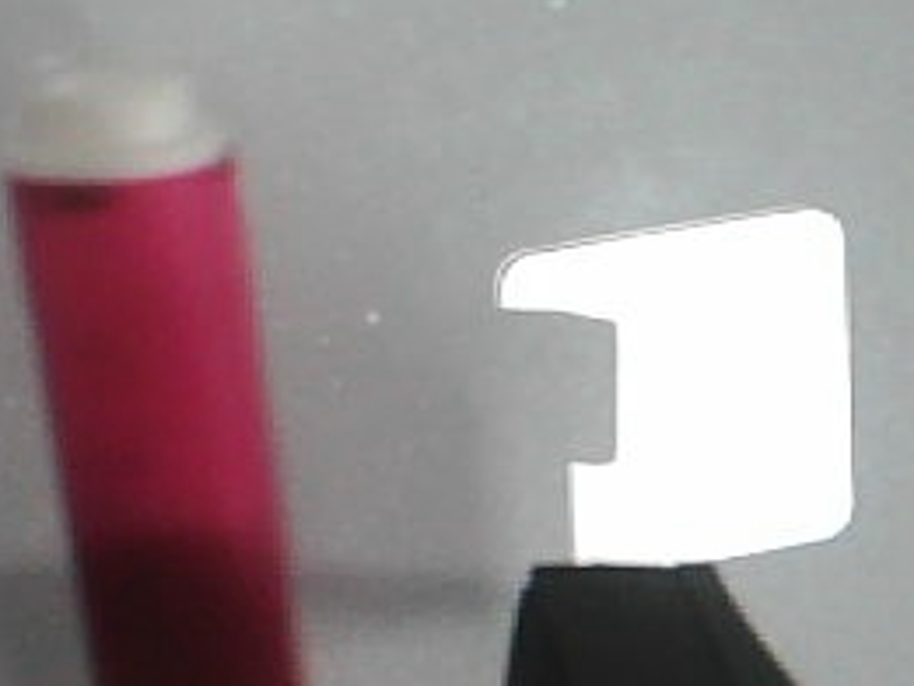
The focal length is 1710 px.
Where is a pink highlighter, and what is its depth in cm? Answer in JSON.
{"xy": [124, 180], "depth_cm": 12.4}
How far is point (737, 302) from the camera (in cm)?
13.4
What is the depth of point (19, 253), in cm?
12.4
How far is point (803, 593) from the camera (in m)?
0.140
